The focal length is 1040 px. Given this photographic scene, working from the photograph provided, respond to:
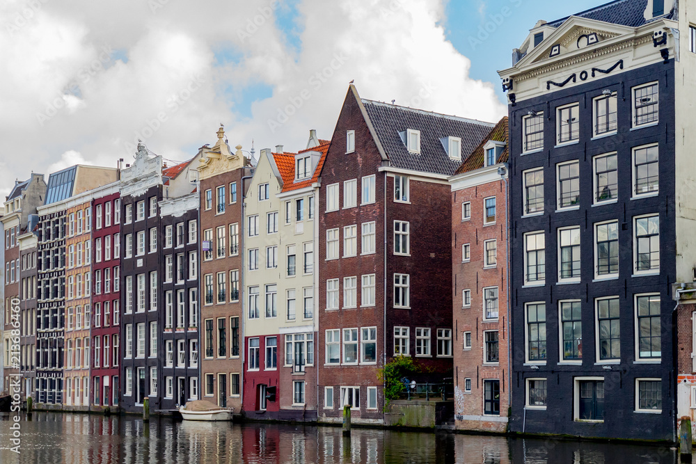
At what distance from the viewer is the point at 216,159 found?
7556 cm

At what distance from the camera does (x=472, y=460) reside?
37.5m

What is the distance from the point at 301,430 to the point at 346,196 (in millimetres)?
14151

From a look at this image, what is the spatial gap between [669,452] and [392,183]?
24.8 m

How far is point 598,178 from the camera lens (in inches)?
1855

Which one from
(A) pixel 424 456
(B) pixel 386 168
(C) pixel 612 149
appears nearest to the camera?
(A) pixel 424 456

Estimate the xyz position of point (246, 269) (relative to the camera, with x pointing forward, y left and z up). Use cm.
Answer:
(7131, 692, -257)

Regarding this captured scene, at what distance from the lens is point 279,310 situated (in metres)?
67.7

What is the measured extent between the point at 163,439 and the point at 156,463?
13.8 m

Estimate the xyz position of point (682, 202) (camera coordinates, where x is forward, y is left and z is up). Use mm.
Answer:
(43938, -14074, 1230)

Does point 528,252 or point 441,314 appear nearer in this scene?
point 528,252

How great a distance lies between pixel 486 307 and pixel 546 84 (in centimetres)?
1174

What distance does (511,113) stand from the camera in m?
51.8

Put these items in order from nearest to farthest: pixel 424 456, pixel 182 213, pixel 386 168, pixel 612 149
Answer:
pixel 424 456 < pixel 612 149 < pixel 386 168 < pixel 182 213

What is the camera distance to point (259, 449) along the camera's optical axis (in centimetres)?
4372

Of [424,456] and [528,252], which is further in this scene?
[528,252]

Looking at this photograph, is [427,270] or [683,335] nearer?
[683,335]

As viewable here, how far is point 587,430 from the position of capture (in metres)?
46.3

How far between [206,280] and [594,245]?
36.0m

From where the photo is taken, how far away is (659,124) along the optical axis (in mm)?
44250

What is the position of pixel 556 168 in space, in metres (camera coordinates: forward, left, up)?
(49.25, -9.83, 2.99)

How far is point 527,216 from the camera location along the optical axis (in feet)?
166

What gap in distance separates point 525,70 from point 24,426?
38031 millimetres
